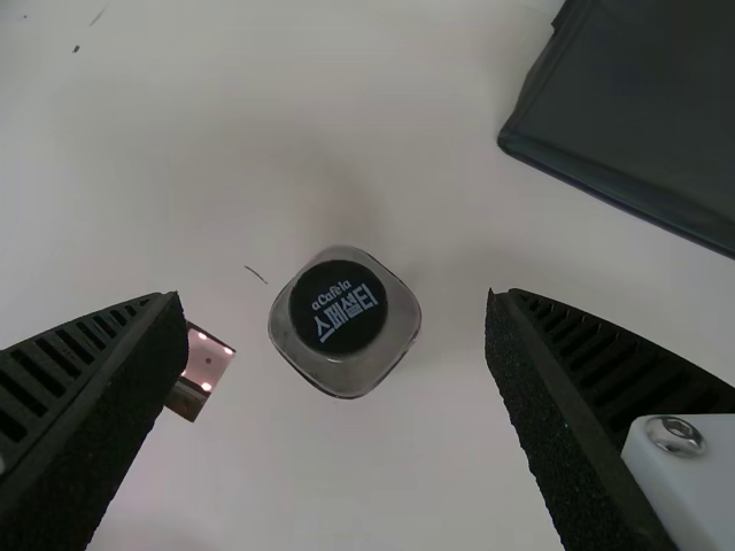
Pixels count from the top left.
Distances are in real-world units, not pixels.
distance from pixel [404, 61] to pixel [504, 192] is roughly 140 mm
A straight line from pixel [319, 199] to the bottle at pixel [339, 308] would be 197 mm long.
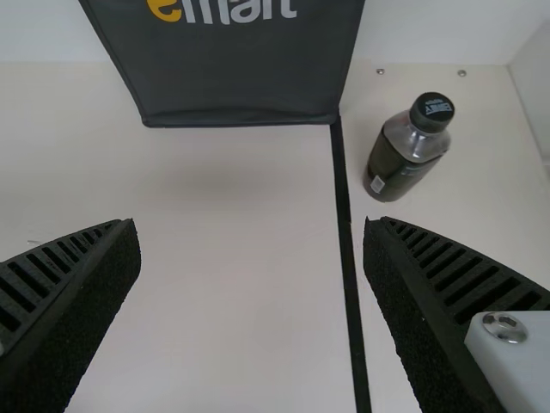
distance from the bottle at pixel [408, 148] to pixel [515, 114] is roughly 317 mm
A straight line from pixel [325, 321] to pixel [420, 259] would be 339 mm long.
